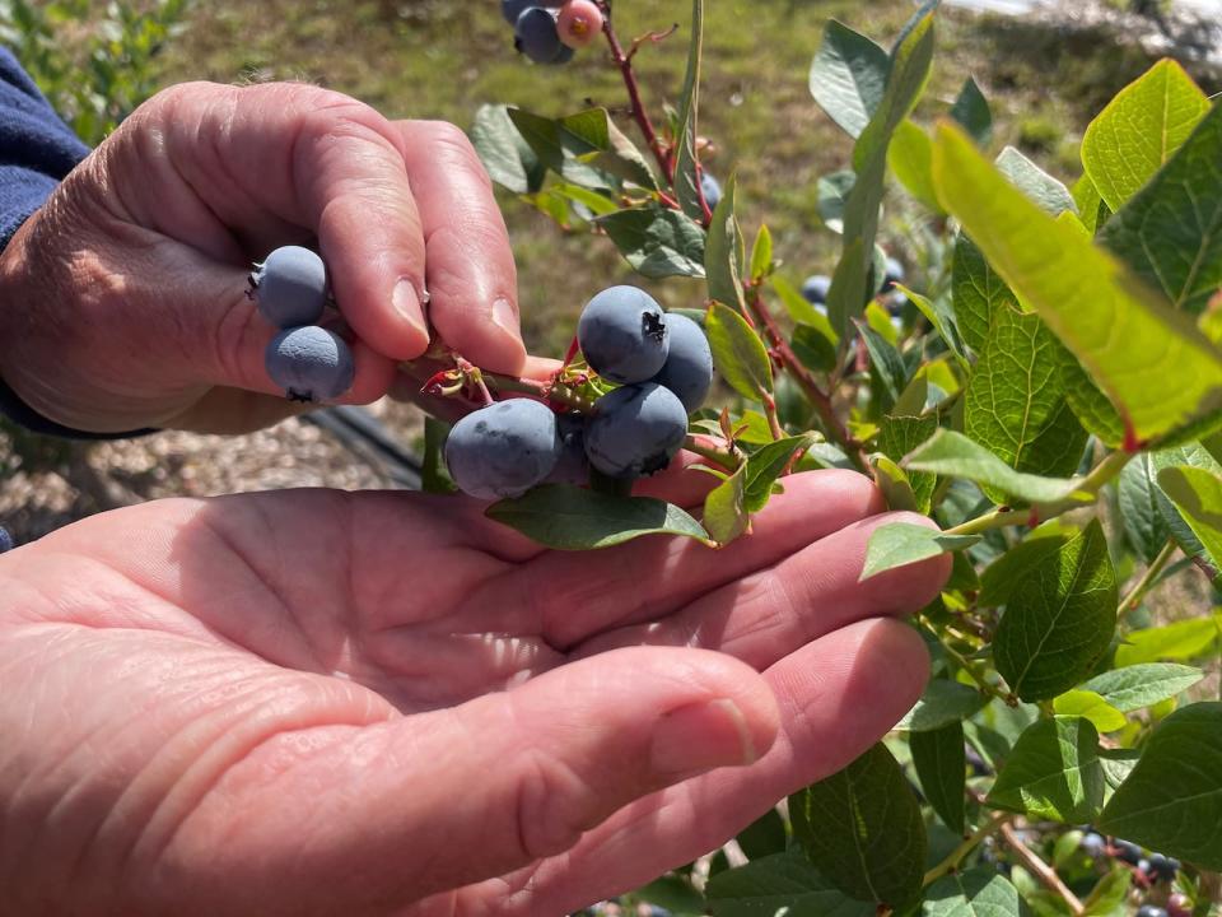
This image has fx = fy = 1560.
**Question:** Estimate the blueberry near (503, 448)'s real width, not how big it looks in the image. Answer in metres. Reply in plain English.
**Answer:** 0.017 m or so.

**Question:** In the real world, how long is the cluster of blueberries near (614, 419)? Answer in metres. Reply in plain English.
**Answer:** 0.042 m or so.

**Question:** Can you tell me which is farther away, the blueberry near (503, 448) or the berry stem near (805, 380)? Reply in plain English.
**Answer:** The berry stem is further away.

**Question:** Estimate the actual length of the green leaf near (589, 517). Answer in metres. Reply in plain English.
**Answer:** 0.033 m end to end.

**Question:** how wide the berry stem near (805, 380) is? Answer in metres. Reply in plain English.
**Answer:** Something like 0.003 m.

